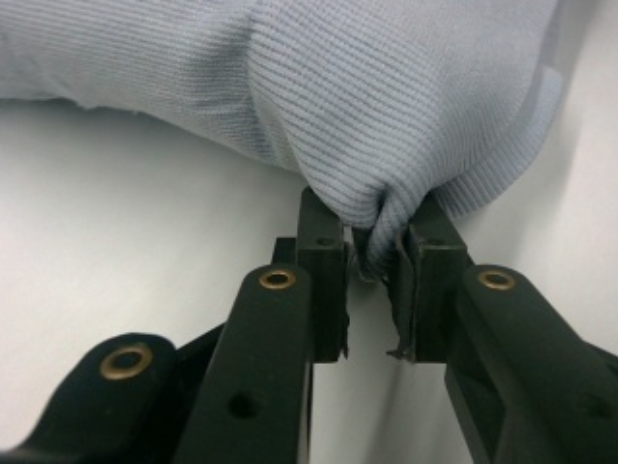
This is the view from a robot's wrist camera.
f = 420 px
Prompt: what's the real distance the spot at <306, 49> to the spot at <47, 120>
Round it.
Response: 15 centimeters

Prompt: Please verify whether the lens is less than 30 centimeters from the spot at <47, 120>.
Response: Yes

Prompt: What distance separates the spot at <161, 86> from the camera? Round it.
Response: 11 centimeters

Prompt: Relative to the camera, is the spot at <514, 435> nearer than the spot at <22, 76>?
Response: Yes

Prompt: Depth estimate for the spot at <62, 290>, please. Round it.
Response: 15 centimeters

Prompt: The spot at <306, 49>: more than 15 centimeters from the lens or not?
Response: No

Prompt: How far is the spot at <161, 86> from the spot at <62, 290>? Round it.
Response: 8 centimeters

